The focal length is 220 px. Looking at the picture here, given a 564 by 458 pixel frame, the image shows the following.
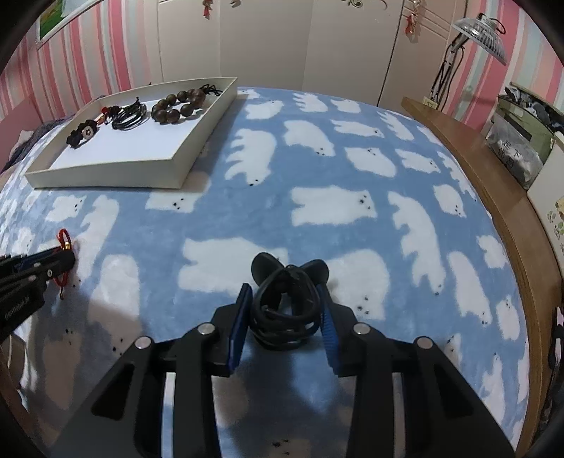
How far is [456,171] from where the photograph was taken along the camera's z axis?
0.805 feet

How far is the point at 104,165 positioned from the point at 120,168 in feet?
0.067

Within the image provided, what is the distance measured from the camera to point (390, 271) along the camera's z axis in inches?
5.74

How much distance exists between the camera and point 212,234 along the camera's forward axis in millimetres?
154

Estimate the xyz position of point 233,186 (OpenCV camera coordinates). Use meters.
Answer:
(-0.043, -0.039, 0.182)

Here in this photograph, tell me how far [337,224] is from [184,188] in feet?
0.447

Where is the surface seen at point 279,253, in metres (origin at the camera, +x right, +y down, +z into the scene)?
(-0.002, 0.015, 0.150)

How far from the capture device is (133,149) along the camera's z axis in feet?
0.689

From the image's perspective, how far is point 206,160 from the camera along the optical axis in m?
0.202

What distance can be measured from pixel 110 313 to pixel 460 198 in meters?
0.375

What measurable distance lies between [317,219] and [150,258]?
13.1cm

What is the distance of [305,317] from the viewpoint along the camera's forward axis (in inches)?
3.51

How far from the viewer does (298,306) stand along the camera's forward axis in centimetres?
10.9

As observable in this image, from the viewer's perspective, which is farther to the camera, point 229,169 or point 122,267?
point 229,169

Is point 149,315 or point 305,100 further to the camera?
point 305,100

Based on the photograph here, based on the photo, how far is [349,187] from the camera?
191 mm

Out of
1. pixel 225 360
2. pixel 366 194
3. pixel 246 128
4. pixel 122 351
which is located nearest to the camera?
pixel 225 360
